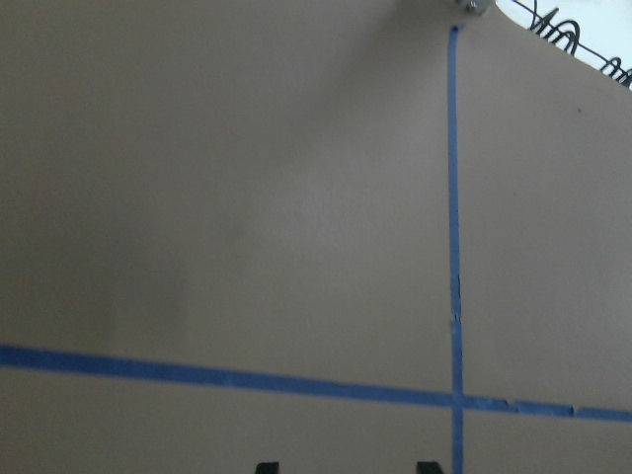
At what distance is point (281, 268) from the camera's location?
0.290 metres

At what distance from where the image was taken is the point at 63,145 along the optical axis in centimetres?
25.0

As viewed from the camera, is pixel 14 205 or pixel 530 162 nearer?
pixel 14 205

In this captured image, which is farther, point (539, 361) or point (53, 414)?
point (539, 361)

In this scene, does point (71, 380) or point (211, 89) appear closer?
point (71, 380)

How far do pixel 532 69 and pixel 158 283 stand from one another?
0.445 m

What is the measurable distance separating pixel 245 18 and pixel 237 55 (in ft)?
0.112

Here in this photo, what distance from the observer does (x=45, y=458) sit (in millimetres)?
210

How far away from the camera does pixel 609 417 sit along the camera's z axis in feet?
1.312

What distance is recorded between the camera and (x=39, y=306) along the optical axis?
225 mm

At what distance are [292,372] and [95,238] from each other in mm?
135

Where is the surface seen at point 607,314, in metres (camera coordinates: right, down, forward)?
(0.277, 0.071, 0.436)

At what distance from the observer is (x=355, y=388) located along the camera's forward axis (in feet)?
0.957

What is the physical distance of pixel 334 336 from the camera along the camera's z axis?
0.294 metres

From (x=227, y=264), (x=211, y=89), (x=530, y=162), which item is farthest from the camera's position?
(x=530, y=162)

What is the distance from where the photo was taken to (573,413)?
380 millimetres

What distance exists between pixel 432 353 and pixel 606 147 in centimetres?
36.3

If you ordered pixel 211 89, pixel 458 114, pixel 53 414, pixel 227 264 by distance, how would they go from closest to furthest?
pixel 53 414
pixel 227 264
pixel 211 89
pixel 458 114

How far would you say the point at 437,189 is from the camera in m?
0.375

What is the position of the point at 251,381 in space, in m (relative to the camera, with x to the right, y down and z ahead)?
(-0.037, 0.081, 0.263)

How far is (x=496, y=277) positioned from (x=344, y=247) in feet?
0.479

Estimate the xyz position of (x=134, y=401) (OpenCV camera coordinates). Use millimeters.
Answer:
(-92, 82, 233)

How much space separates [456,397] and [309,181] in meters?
0.186
